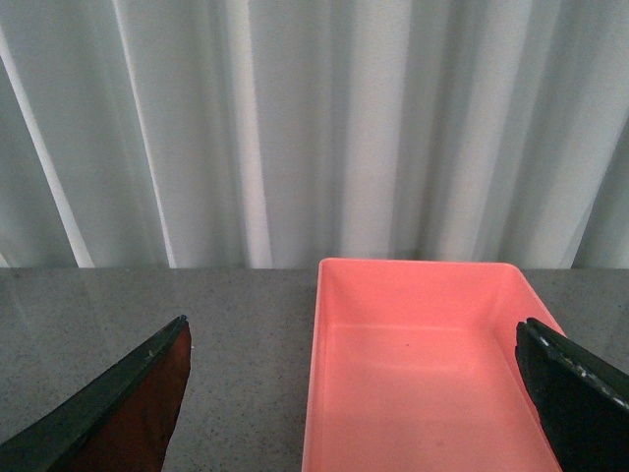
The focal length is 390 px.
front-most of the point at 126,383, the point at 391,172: point at 126,383
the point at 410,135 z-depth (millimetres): 570
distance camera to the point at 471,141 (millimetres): 550
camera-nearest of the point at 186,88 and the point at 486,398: point at 486,398
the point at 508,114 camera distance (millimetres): 531
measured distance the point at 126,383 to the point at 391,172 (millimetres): 546
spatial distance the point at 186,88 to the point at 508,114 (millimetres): 450
